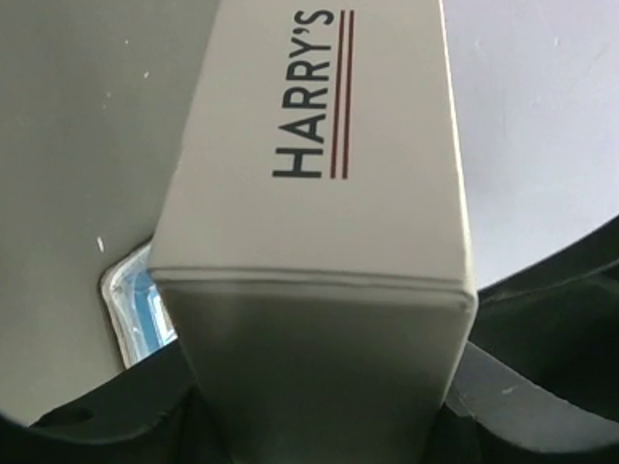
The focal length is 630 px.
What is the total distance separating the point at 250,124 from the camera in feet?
0.256

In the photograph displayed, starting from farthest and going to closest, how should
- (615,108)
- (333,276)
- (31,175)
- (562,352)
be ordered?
(615,108) > (31,175) > (562,352) > (333,276)

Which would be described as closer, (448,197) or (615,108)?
(448,197)

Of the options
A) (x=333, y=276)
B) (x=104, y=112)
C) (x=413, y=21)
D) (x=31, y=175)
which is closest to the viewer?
(x=333, y=276)

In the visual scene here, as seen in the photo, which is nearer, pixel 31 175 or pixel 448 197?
pixel 448 197

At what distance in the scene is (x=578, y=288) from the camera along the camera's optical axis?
0.202 metres

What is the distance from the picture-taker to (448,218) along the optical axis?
68 millimetres

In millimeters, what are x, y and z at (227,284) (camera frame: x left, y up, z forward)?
(8, -5, 65)

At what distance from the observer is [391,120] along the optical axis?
7.7cm

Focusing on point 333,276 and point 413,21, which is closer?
point 333,276

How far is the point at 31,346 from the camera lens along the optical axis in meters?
0.270

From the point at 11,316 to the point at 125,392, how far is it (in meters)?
0.202

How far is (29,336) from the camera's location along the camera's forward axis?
0.884ft

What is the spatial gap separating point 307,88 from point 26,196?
214 millimetres

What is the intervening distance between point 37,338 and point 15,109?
0.098m

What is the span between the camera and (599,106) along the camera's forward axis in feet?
2.390

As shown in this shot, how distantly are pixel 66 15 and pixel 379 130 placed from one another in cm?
23.8

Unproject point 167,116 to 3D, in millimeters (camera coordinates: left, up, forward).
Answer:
(78, 63, 340)

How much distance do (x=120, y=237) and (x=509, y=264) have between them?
0.633 meters

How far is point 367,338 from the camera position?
0.070m

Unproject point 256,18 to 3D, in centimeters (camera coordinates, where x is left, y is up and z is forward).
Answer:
(0.8, 3.2, 9.3)

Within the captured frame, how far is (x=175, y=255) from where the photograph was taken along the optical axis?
0.066 meters

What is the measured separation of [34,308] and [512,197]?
26.07 inches
